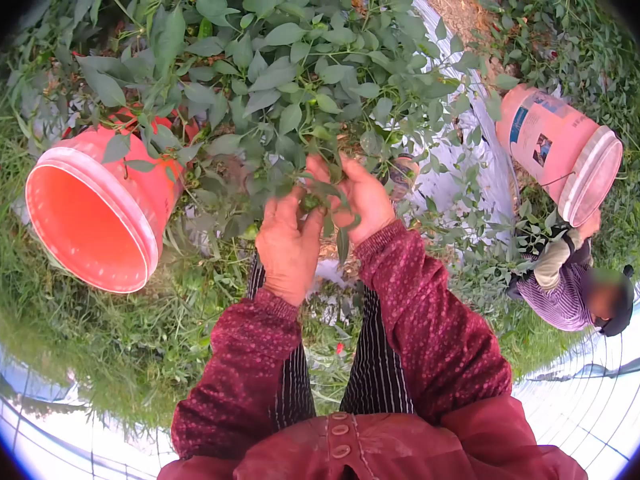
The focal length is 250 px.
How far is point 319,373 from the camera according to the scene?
1500 mm

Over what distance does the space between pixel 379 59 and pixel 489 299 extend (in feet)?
3.549

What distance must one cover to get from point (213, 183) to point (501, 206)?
93.1 centimetres

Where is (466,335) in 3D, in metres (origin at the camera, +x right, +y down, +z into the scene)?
(0.148, 0.097, 0.205)

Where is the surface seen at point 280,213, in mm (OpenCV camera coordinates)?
(-43, -29, 269)

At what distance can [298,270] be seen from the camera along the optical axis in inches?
10.46

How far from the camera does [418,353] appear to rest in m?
0.235

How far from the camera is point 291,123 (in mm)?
244

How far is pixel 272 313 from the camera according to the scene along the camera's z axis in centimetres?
25.6

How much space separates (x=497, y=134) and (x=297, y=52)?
0.731 metres

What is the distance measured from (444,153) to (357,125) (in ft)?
1.257

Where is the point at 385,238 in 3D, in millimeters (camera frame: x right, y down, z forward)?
(73, -2, 269)

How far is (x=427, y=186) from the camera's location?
0.668 meters

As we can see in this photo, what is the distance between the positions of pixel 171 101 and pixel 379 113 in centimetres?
23.1

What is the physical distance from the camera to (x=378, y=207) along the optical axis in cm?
27.3

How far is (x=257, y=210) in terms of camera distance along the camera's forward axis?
1.067 feet

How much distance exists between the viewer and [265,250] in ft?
0.906

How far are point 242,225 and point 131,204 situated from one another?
0.555 feet
